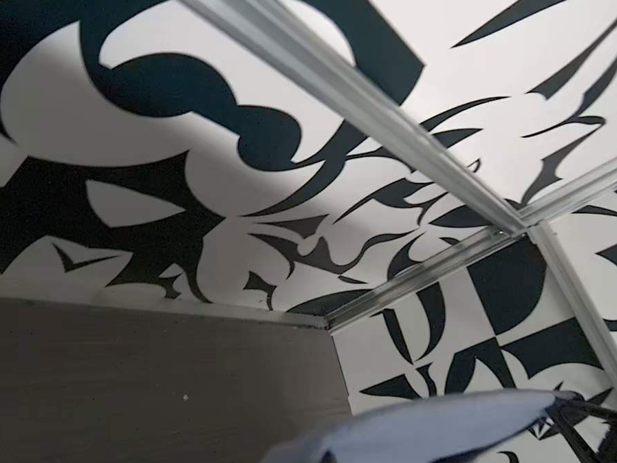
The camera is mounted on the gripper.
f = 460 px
Input: Give me the range from the camera to pixel column 346, row 346. Answer in centimeters. Number only.
Output: 100.3
Input: For pixel column 591, row 99 and pixel column 437, row 381, which is farther from the camera?
Output: pixel column 437, row 381
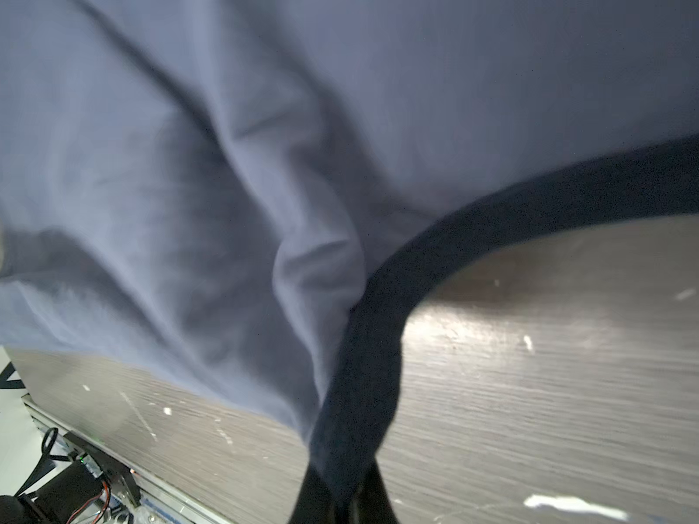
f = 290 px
Input: Give me the range from the camera to pixel column 632, row 341. Answer in centimeters. Number only.
Output: 9.6
Input: For pixel column 558, row 444 and pixel column 667, row 281, which is farther from the camera?
Output: pixel column 558, row 444
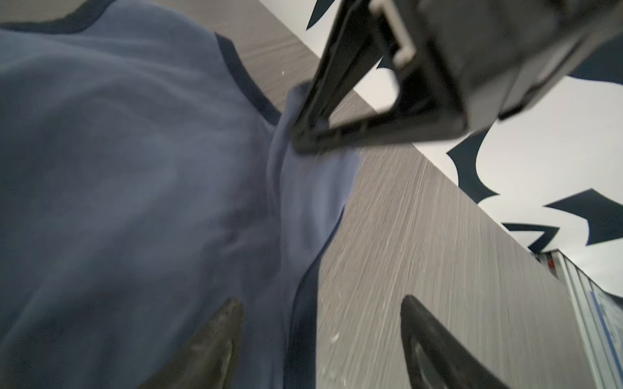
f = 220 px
Input: Give me the range from the camera to pixel column 552, row 270. Answer in centimeters. Number only.
Output: 37.1
Input: For pixel column 336, row 57 and pixel column 171, row 223, which is farther from the camera?
Output: pixel column 171, row 223
